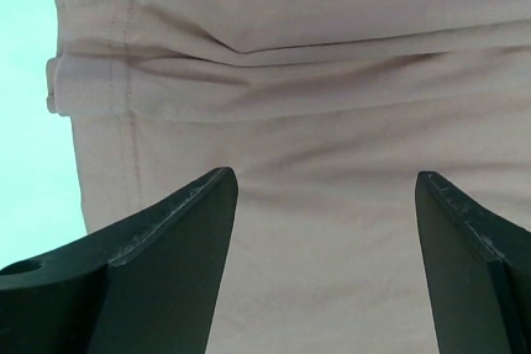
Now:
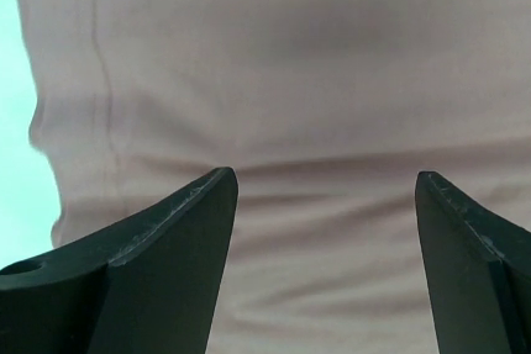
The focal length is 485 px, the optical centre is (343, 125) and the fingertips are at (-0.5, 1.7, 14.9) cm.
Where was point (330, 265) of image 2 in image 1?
[342, 123]
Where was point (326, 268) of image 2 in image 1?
[338, 126]
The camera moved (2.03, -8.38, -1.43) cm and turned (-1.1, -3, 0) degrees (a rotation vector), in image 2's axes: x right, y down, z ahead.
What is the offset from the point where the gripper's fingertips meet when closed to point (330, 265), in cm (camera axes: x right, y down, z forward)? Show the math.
Same point in image 1: (342, 123)
Lens distortion: small
Without the rotation = (342, 123) rotated by (1.1, 3, 0) degrees = (367, 114)
Shift in y = 114 − 265 = -151 px
Pixels from centre = 114 − 125 = -11 px
Depth = (focal length × move down − pixels from centre × move ahead) ÷ shift = (485 × (-8.38) − (-11) × (-1.43)) ÷ (-151) = (-4064.3 − 15.73) ÷ (-151) = -4080.03 ÷ (-151) = 27.0 cm
Right of the camera = (x − centre x) × depth ÷ focal length = (330 − 343) × 27.0 ÷ 485 = -0.7 cm
Down from the camera = (y − centre y) × depth ÷ focal length = (265 − 125) × 27.0 ÷ 485 = 7.8 cm
Offset = (right, down, depth) − fingertips = (-0.7, 7.8, 27.0) − (-0.5, 1.7, 14.9) = (-0.2, 6.1, 12.1) cm
Between the fingers? no
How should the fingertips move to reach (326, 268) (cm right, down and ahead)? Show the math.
Same point in image 1: (338, 126)
Lens distortion: small
Without the rotation = (338, 126) rotated by (1.1, 3, 0) degrees = (363, 117)
Shift in y = 117 − 268 = -151 px
Pixels from centre = 117 − 125 = -8 px
Depth = (focal length × move down − pixels from centre × move ahead) ÷ shift = (485 × (-8.38) − (-8) × (-1.43)) ÷ (-151) = (-4064.3 − 11.44) ÷ (-151) = -4075.74 ÷ (-151) = 27.0 cm
Right of the camera = (x − centre x) × depth ÷ focal length = (326 − 343) × 27.0 ÷ 485 = -0.9 cm
Down from the camera = (y − centre y) × depth ÷ focal length = (268 − 125) × 27.0 ÷ 485 = 8.0 cm
Offset = (right, down, depth) − fingertips = (-0.9, 8.0, 27.0) − (-0.5, 1.7, 14.9) = (-0.4, 6.3, 12.1) cm
Between the fingers? no
